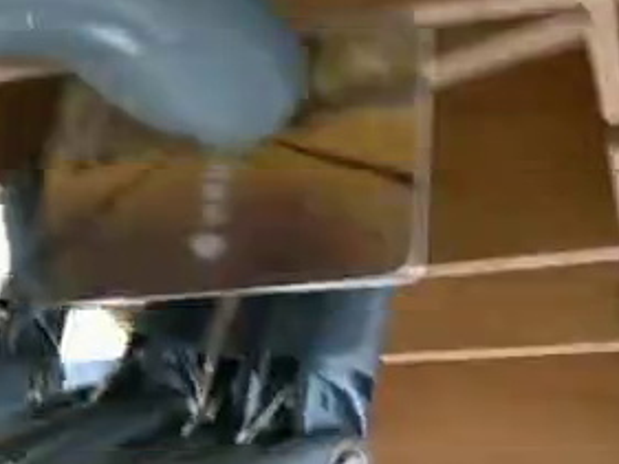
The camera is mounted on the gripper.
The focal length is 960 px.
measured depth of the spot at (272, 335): 0.139 metres
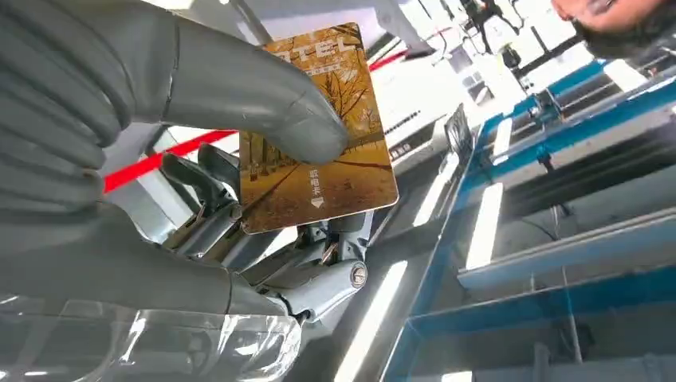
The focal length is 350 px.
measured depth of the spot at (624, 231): 2.019 metres
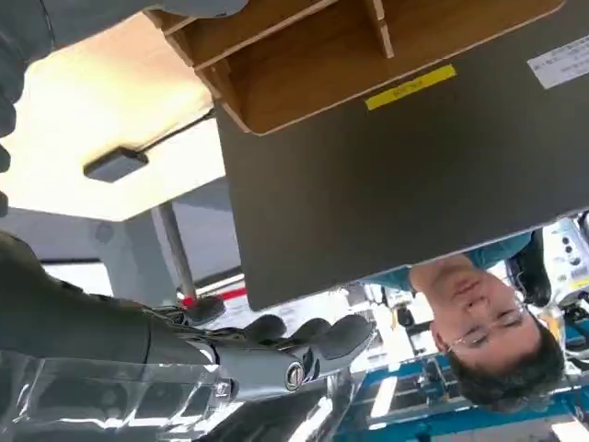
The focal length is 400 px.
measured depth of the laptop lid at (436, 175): 0.306 metres
